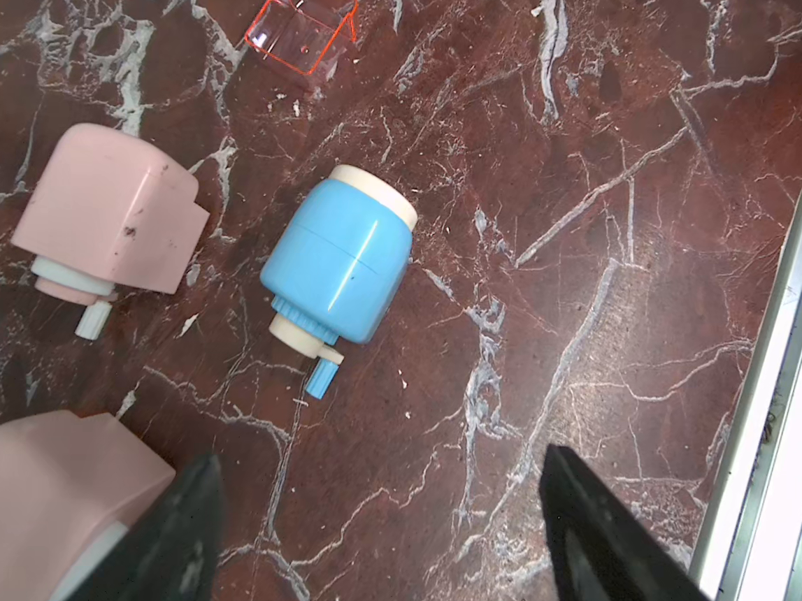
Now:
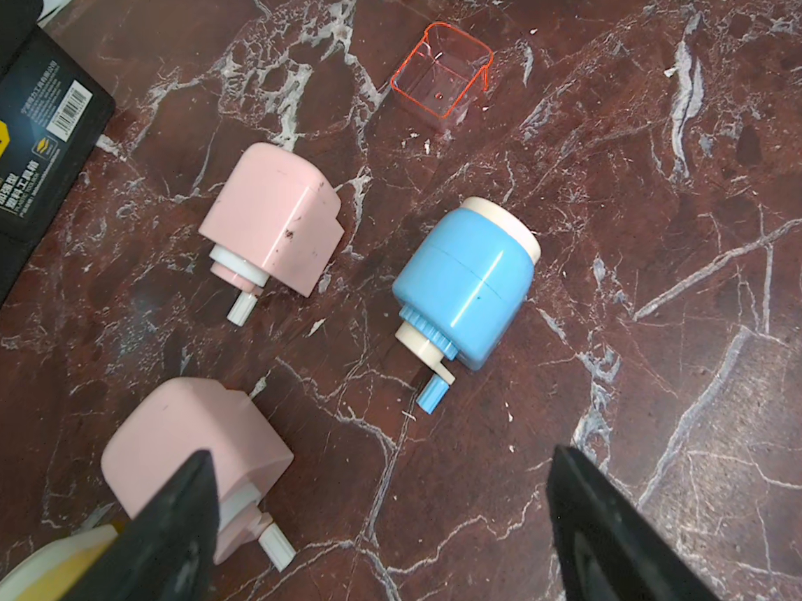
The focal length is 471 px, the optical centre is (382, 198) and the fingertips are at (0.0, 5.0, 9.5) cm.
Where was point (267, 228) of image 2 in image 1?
[100, 228]
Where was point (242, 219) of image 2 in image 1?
[68, 221]
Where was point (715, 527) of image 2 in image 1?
[596, 450]
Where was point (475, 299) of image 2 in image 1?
[350, 279]
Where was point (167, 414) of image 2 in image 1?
out of view
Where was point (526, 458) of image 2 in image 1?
[422, 421]
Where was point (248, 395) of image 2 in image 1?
[114, 416]
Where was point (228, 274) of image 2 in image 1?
[58, 290]
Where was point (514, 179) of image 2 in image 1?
[392, 136]
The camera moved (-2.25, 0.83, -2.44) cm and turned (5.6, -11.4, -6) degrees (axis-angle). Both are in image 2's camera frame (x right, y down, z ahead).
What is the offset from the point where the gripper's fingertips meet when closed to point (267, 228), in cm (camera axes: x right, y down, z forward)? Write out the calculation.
Match in image 1: (100, 228)
Lens distortion: small
With the camera's turn undone = (100, 228) rotated by (-5.6, 11.4, 6) degrees = (210, 247)
Shift in x = 210 - 267 = -57 px
Pixels from centre = 210 - 382 = -172 px
Depth = (focal length * move right - pixels from centre * move ahead) / shift = (471 * (-2.25) - (-172) * (-2.44)) / (-57) = (-1059.75 - 419.68) / (-57) = -1479.43 / (-57) = 26.0 cm
Right of the camera: about -6.4 cm
Down from the camera: about 1.5 cm
From the fingertips = (right, down, depth) - fingertips = (-6.4, 1.5, 26.0) - (0.0, 5.0, 9.5) = (-6.4, -3.5, 16.5) cm
Between the fingers? no
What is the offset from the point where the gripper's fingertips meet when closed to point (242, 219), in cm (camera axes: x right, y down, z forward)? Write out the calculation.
Match in image 1: (68, 221)
Lens distortion: small
With the camera's turn undone = (68, 221) rotated by (-5.6, 11.4, 6) degrees = (185, 238)
Shift in x = 185 - 242 = -57 px
Pixels from centre = 185 - 382 = -197 px
Depth = (focal length * move right - pixels from centre * move ahead) / shift = (471 * (-2.25) - (-197) * (-2.44)) / (-57) = (-1059.75 - 480.68) / (-57) = -1540.43 / (-57) = 27.0 cm
Right of the camera = (x - centre x) * depth / focal length = (242 - 382) * 27.0 / 471 = -8.0 cm
Down from the camera = (y - centre y) * depth / focal length = (219 - 198) * 27.0 / 471 = 1.2 cm
From the fingertips = (right, down, depth) - fingertips = (-8.0, 1.2, 27.0) - (0.0, 5.0, 9.5) = (-8.0, -3.8, 17.5) cm
Between the fingers? no
